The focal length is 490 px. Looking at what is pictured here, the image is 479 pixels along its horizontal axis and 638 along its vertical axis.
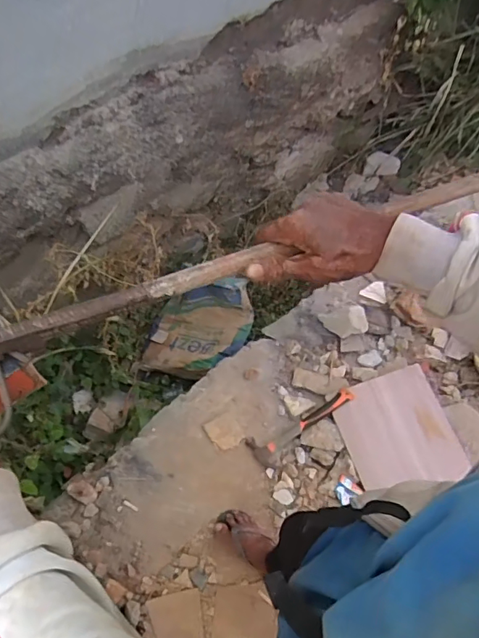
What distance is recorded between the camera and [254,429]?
1.434m

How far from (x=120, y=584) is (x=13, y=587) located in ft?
3.502

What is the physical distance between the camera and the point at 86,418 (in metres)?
1.873

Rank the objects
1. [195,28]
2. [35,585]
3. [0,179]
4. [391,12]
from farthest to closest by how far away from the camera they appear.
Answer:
[391,12] → [195,28] → [0,179] → [35,585]

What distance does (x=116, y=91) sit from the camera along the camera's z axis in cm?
143.0

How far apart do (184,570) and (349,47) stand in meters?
2.013

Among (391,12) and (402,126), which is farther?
(402,126)

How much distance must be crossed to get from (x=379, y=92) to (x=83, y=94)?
5.037 ft

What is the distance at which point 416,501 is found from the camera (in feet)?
1.637

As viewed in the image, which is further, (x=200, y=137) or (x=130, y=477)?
(x=200, y=137)

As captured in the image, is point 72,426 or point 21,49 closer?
point 21,49

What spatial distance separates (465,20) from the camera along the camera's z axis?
2358mm

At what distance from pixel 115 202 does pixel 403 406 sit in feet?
3.593

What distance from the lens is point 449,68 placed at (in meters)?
2.477

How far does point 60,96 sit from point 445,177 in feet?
6.652

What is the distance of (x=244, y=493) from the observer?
52.71 inches

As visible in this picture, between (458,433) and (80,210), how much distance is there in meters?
1.297

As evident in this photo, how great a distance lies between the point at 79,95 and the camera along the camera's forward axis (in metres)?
1.350

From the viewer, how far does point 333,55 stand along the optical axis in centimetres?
203.1

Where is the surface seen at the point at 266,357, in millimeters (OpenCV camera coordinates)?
(83, 130, 1585)

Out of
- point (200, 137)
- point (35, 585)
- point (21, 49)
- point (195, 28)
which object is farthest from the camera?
point (200, 137)

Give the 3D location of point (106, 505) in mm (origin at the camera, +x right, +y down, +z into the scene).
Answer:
(-371, 519, 1286)

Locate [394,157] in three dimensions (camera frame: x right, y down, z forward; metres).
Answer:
(0.773, -0.808, 2.623)
